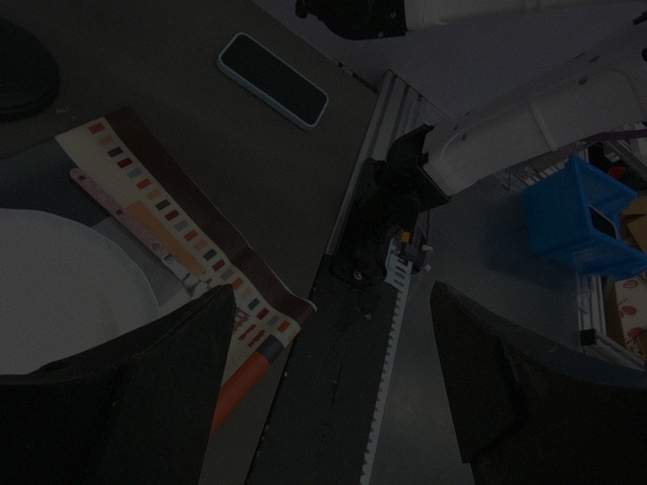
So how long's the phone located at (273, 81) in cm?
Somewhere around 15.3 cm.
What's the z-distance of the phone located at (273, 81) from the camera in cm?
Depth: 53.0 cm.
